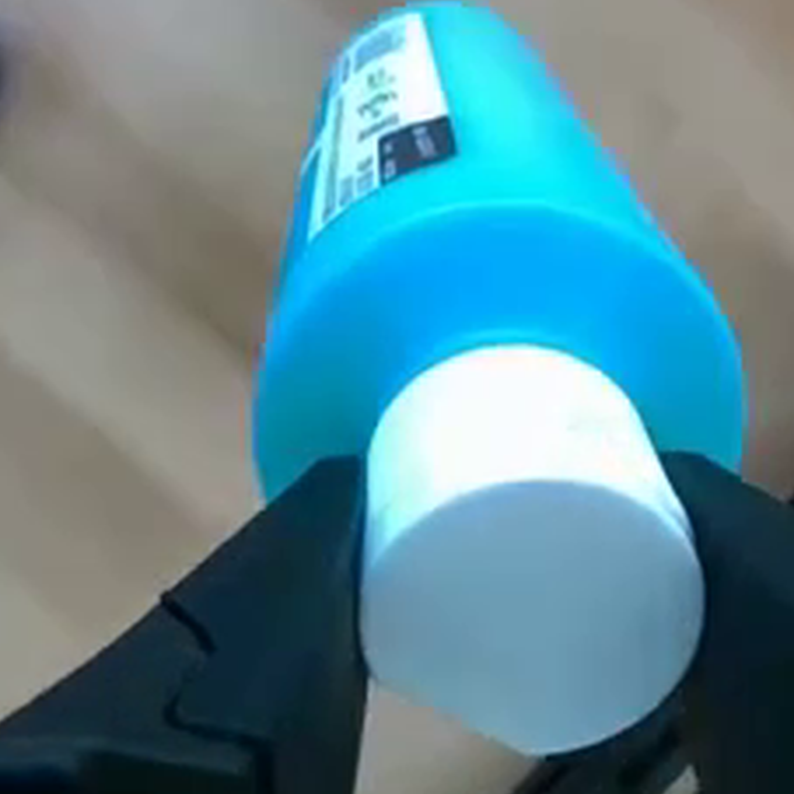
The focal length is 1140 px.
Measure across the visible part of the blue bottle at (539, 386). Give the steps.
True size ≈ 4.7 cm
Edge pixels: (271, 331), (744, 429)
Apparent size = √((744 - 271)² + (429 - 331)²) = 483 px
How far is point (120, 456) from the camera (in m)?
0.284
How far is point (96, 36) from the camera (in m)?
0.266
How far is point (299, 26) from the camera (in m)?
0.271
